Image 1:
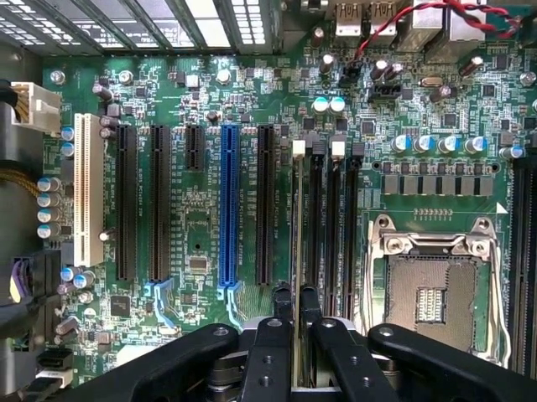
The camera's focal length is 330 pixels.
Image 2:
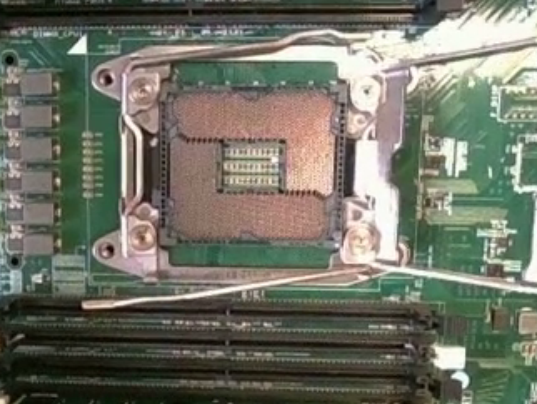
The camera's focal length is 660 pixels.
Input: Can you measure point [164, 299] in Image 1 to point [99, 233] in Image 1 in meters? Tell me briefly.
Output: approx 0.052 meters
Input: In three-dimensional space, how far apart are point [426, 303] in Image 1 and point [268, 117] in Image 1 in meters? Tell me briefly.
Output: Looks like 0.140 meters.
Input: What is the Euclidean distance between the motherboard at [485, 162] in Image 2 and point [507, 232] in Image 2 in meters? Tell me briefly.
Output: Roughly 0.024 meters.
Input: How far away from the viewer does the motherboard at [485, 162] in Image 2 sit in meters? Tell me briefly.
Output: About 0.220 meters.
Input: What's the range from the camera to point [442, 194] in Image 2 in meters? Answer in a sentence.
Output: The depth is 0.220 meters.
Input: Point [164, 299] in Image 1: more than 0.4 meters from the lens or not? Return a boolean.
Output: False
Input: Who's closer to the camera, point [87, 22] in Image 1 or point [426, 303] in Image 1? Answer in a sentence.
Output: Point [87, 22] in Image 1 is nearer.
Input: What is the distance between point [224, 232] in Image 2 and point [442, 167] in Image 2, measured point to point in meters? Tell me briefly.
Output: Roughly 0.073 meters.
